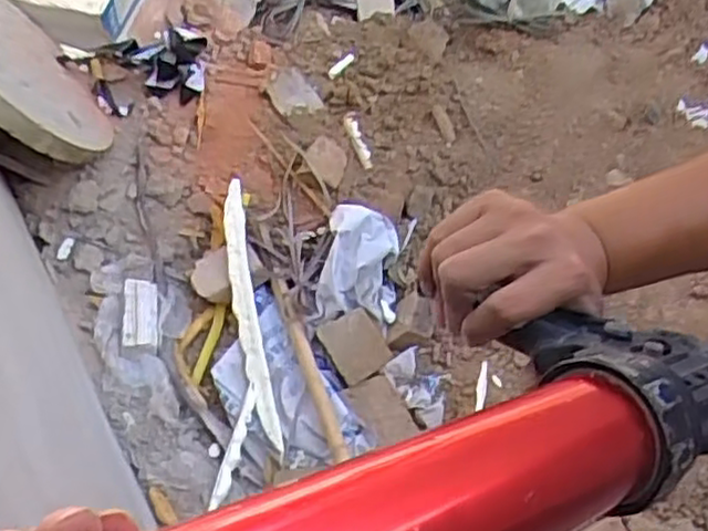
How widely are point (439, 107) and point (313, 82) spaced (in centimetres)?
33.4

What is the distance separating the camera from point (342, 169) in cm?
188.2

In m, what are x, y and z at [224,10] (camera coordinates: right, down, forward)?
(-0.332, -0.652, 2.034)

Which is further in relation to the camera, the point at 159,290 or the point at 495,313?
the point at 159,290

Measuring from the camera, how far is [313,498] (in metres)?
0.23

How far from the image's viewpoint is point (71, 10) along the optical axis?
1.89 meters

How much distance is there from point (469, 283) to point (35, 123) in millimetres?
1389

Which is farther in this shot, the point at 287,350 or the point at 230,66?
the point at 230,66

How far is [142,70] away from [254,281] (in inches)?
24.76

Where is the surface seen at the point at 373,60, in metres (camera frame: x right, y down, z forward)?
(0.050, -0.530, 2.053)

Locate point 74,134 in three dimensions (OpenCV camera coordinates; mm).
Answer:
(-590, -277, 1683)

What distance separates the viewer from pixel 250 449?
5.069 feet

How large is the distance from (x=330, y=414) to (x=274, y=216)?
20.42 inches

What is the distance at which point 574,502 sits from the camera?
0.929 feet

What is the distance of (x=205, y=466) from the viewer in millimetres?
1566

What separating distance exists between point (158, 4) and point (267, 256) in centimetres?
75.1

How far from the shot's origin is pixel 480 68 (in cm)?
202.0

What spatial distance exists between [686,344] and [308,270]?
1314mm

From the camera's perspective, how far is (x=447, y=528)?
0.25m

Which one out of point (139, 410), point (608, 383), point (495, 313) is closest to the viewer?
point (608, 383)

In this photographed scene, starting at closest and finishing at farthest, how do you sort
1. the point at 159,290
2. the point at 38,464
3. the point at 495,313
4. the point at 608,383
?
the point at 608,383, the point at 495,313, the point at 38,464, the point at 159,290

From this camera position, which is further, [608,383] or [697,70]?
[697,70]

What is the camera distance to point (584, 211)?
1.607 feet
